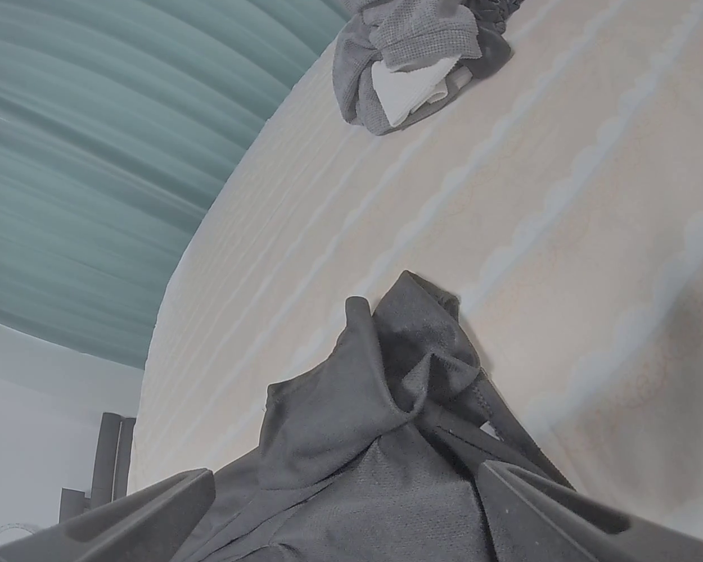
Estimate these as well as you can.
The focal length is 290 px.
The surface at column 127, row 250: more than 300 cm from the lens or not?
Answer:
No.
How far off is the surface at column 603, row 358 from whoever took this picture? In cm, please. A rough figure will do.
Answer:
10 cm.
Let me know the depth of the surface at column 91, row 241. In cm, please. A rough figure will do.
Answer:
138 cm.
